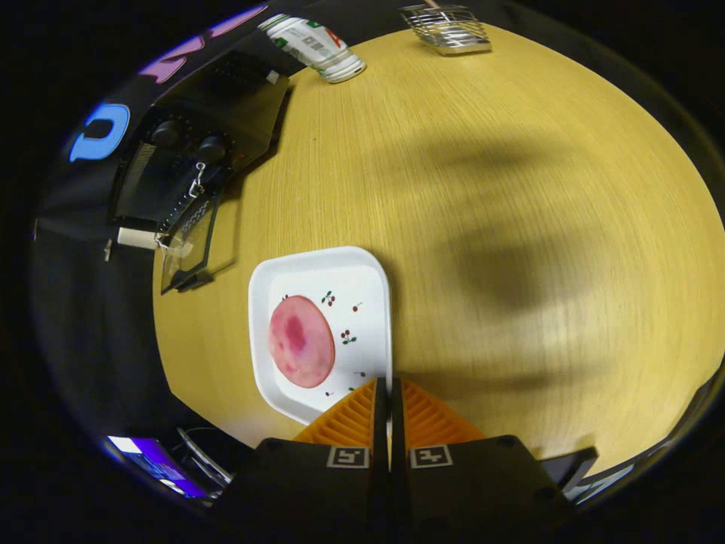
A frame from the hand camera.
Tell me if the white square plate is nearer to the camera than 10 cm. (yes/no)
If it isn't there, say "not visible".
no
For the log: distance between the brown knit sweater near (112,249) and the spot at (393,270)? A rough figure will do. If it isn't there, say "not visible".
not visible
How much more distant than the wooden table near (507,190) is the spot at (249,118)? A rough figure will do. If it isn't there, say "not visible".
8 cm
